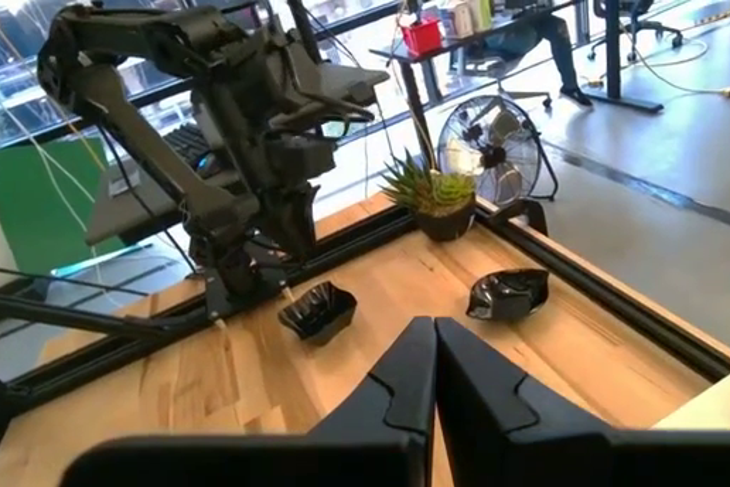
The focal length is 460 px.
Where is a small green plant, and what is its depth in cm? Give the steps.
Location: (435, 193)
Endpoints: (387, 171), (467, 203)
Apparent span = √((467 − 387)² + (203 − 171)²) = 86 px
Real span ≈ 12.8 cm
Depth = focal length × real span / apparent span = 460 × 12.8 / 86 = 68.5 cm
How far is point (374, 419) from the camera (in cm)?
6.1
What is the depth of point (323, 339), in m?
0.581
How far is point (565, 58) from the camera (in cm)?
308.0
